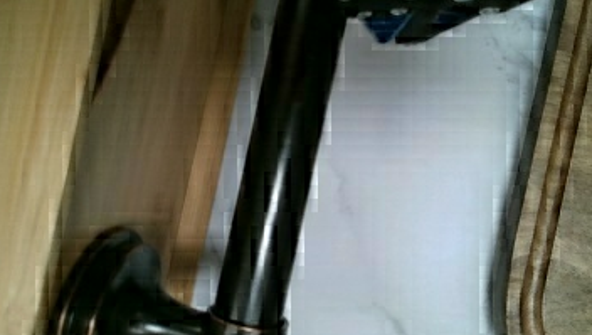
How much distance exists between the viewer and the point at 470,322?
0.752 ft

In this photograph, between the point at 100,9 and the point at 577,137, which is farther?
the point at 577,137

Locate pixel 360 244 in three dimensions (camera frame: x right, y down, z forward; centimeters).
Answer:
(2.9, 3.5, 23.6)

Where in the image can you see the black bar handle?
(281, 172)

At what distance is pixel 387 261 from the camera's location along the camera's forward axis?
0.234 metres

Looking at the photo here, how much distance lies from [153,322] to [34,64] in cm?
7.7

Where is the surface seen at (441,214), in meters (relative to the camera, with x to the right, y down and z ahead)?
(0.065, 0.021, 0.232)

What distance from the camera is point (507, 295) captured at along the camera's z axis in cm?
21.9

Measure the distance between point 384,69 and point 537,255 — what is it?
10.2 cm

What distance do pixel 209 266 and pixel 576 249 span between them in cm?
15.9

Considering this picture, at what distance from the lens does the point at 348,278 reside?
0.776 feet

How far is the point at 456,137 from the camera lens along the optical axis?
232 millimetres

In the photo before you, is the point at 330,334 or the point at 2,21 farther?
the point at 330,334

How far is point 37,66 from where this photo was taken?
12.0 cm

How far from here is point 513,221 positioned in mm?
221

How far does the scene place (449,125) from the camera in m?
0.232

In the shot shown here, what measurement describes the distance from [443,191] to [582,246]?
0.193 feet
